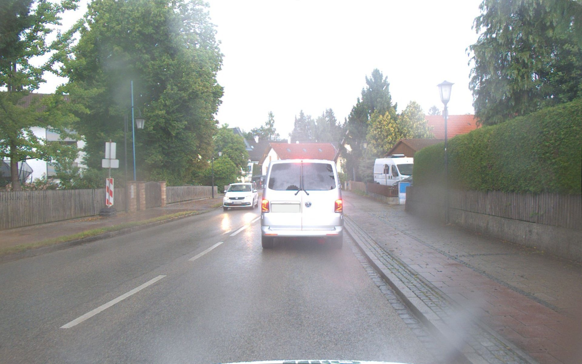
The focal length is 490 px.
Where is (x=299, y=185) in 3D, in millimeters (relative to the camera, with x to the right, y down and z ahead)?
(87, 135, 10446)

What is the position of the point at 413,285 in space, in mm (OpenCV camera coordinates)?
(1630, 1399, 6745)

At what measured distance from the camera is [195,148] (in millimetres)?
33473

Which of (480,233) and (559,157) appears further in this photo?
(480,233)

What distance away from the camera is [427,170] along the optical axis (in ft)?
59.7

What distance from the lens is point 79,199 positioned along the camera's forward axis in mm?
17807

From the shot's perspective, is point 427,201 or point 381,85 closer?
point 427,201

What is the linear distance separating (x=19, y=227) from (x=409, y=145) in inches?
1092

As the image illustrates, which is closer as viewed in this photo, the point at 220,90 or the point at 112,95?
the point at 112,95

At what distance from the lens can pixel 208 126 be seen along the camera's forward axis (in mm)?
33958

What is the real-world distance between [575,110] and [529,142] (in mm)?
1510

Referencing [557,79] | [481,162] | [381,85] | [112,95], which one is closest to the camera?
[481,162]

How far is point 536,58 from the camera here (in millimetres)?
14914

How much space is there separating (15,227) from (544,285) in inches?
525

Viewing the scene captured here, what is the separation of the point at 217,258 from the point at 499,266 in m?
5.22

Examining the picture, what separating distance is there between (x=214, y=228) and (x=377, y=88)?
109 ft

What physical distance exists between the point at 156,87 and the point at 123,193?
8941 millimetres

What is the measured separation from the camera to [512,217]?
10.6 m

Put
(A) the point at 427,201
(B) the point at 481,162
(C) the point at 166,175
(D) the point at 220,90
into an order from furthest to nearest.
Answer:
1. (D) the point at 220,90
2. (C) the point at 166,175
3. (A) the point at 427,201
4. (B) the point at 481,162

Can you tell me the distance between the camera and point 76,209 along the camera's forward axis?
1751 centimetres

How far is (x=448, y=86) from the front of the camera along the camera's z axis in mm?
14848

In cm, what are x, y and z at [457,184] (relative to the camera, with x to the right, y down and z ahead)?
(476, 16, 1437)

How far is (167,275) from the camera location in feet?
26.6
